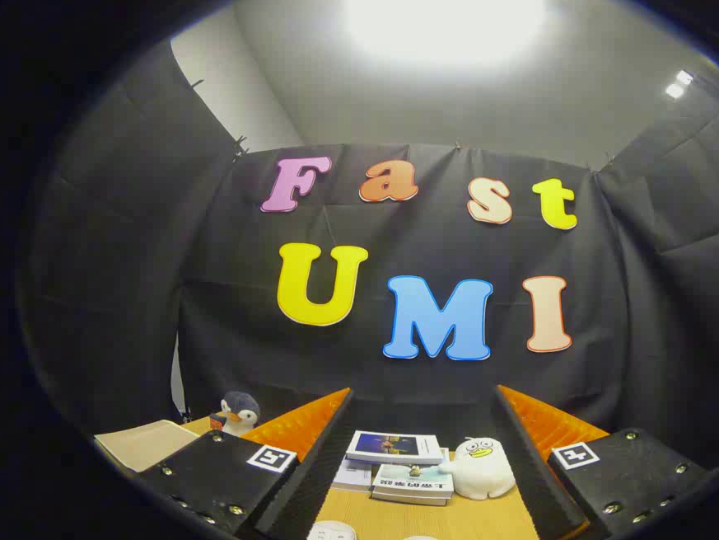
The real-world distance between the surface at column 537, row 224 and the surface at column 540, row 296 is approximately 340 millimeters.
The scene depth at the surface at column 537, row 224 is 880 millimeters.
Comparing how far the surface at column 253, row 206 and the surface at column 507, row 311 are from the camera, the farther is the surface at column 253, row 206.
Checking the surface at column 540, row 296 against the surface at column 248, row 218, the farther from the camera turns out to be the surface at column 248, row 218.
Taking depth into account, the surface at column 248, row 218 and the surface at column 253, row 206 are 70 millimeters apart.
Between the surface at column 465, row 133 and the surface at column 545, row 335, the one that comes first in depth is the surface at column 545, row 335.
